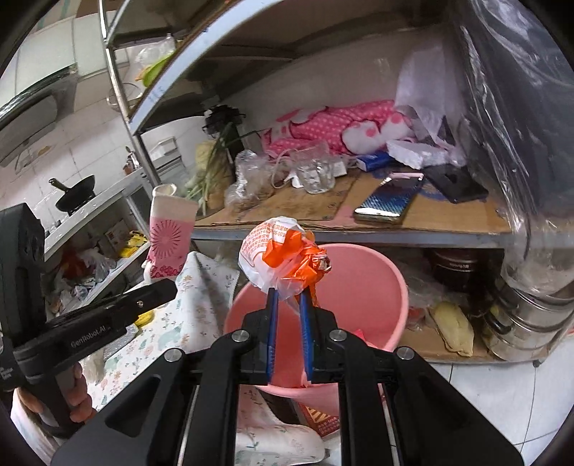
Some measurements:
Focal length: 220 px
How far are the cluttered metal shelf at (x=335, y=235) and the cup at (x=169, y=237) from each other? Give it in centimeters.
About 24.7 centimeters
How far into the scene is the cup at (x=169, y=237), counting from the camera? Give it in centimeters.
About 15.3 centimeters
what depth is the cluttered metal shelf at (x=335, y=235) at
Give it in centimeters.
About 33.8 centimeters
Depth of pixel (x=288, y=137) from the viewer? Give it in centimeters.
About 61.4 centimeters
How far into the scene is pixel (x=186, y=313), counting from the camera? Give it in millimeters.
About 306 millimeters
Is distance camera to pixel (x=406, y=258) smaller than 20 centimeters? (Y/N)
N
